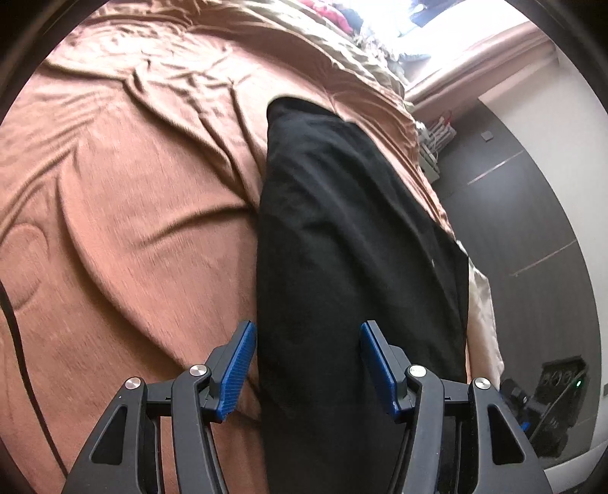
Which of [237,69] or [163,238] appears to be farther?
[237,69]

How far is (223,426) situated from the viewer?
0.312 feet

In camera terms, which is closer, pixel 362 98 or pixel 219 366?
pixel 219 366

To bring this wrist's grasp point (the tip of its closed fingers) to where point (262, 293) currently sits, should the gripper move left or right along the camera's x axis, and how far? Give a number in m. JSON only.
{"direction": "left", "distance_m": 0.023}

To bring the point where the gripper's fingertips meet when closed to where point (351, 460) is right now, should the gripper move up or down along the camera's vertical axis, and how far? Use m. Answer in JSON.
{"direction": "down", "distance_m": 0.069}

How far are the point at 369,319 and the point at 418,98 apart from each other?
1687mm

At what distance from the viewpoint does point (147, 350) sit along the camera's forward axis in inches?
3.56

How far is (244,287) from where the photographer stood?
0.142m

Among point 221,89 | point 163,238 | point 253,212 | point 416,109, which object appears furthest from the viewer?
point 416,109

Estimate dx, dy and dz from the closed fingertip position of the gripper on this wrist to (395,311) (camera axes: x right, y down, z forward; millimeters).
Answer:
(55, -5, 2)

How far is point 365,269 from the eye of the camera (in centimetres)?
13.3

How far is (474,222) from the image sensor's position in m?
1.229

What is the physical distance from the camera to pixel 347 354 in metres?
0.112

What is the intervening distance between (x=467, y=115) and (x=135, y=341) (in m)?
2.162

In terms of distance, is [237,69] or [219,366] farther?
[237,69]

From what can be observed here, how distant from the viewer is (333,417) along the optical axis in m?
0.096

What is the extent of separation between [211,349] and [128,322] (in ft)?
0.156

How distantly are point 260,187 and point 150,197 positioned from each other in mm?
91

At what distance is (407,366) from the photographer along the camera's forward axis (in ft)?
0.260

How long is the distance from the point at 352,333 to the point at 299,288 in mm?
37

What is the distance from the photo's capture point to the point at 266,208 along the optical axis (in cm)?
13.7

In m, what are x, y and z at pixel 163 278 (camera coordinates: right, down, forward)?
(-0.077, 0.009, 0.111)

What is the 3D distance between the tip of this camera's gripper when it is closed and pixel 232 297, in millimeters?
46

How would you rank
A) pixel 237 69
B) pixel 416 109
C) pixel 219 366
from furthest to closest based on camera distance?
1. pixel 416 109
2. pixel 237 69
3. pixel 219 366

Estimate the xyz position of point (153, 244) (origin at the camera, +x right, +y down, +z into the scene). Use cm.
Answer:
(-8.7, -1.1, 11.4)

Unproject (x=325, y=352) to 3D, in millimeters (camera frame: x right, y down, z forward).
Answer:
(10, 44, 107)

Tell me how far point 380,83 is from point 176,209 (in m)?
0.970
